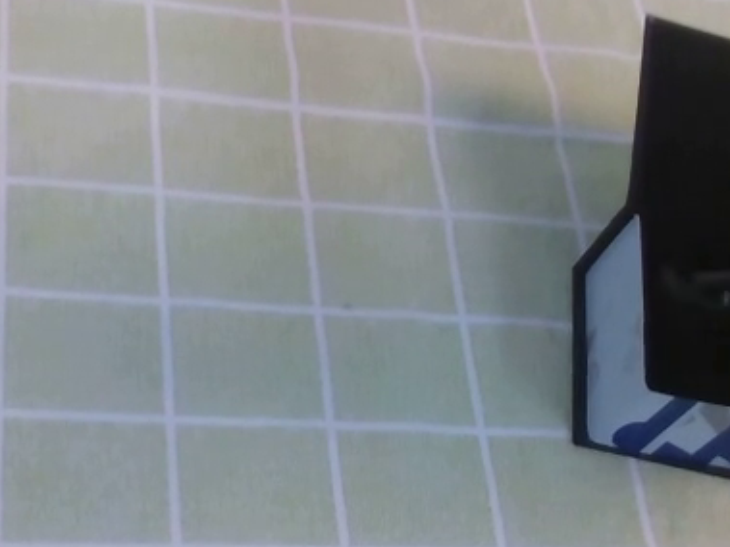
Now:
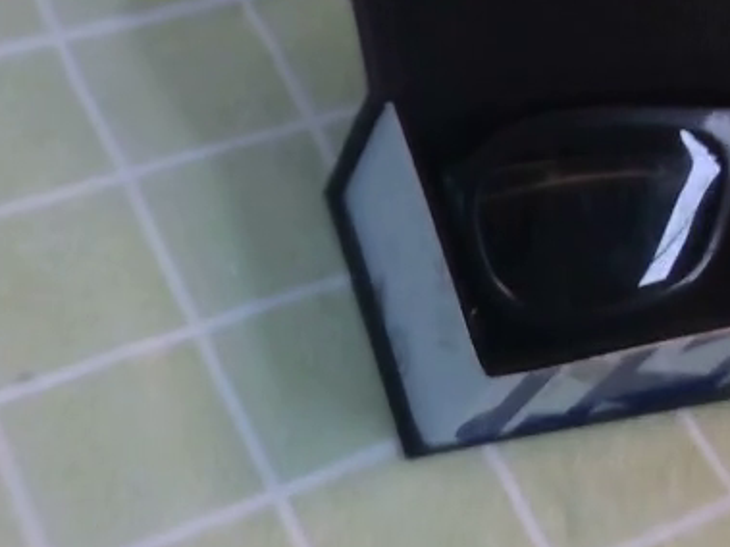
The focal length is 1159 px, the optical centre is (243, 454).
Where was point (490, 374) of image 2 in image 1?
[650, 388]
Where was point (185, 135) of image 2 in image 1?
[493, 205]
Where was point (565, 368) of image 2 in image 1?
[700, 405]
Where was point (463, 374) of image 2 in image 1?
[631, 388]
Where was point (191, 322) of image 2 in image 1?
[460, 314]
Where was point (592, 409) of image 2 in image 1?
[711, 460]
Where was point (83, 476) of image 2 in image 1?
[365, 374]
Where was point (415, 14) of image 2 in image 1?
[674, 167]
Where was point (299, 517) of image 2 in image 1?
[492, 450]
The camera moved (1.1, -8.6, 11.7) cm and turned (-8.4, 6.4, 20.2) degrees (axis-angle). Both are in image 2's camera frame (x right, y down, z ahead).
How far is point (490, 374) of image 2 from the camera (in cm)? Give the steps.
Match in image 1: (650, 388)
Lens distortion: small
Without the rotation = (650, 388) rotated by (8.4, -6.4, -20.2) degrees = (444, 108)
Disparity in y = 108 − 374 = -266 px
Pixels from centre = 108 − 454 = -346 px
Depth = (focal length × move down − pixels from centre × move ahead) ÷ disparity = (1159 × (-8.6) − (-346) × 11.7) ÷ (-266) = (-9967.4 − (-4048.2)) ÷ (-266) = -5919.2 ÷ (-266) = 22.3 cm
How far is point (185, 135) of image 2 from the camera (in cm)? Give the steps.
Match in image 1: (493, 205)
Lens distortion: small
Without the rotation = (493, 205) rotated by (8.4, -6.4, -20.2) degrees = (237, -24)
Disparity in y = -24 − 135 = -159 px
Pixels from centre = -24 − 454 = -478 px
Depth = (focal length × move down − pixels from centre × move ahead) ÷ disparity = (1159 × (-8.6) − (-478) × 11.7) ÷ (-159) = (-9967.4 − (-5592.6)) ÷ (-159) = -4374.8 ÷ (-159) = 27.5 cm
